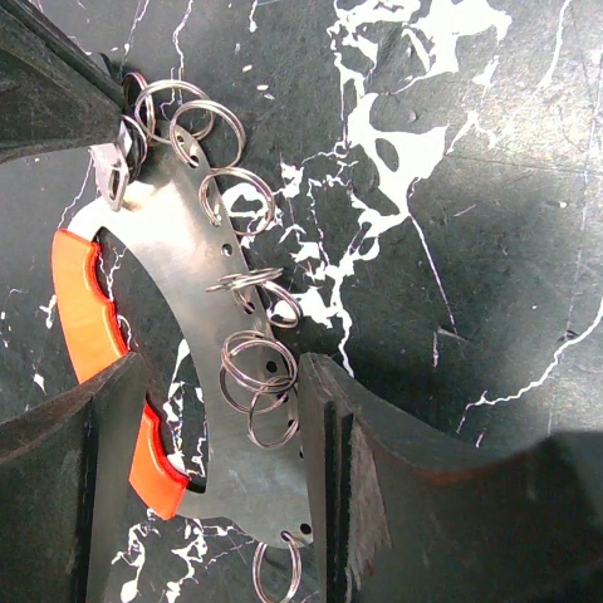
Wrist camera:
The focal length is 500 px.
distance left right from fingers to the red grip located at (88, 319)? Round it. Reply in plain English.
Roughly 5 cm left for the red grip located at (88, 319).
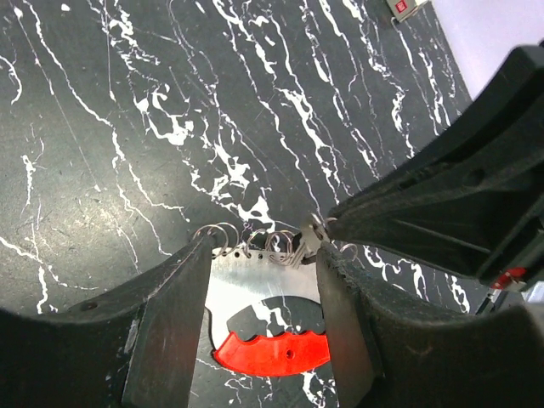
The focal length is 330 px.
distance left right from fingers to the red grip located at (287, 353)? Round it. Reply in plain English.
Roughly 2 cm right for the red grip located at (287, 353).
